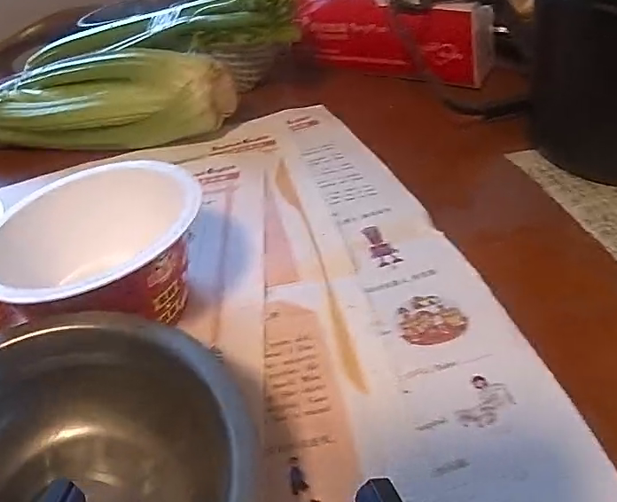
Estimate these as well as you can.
closer one (pixel (585, 141), pixel (289, 326)): pixel (289, 326)
depth at pixel (172, 375): 18 centimeters
the round wooden table seen at (542, 262) depth estimate: 26 centimeters
pixel (255, 210) distance from viewpoint: 31 centimeters
pixel (123, 168) depth: 26 centimeters
pixel (592, 45) depth from viewpoint: 28 centimeters
lens-to-pixel (437, 274) distance: 26 centimeters
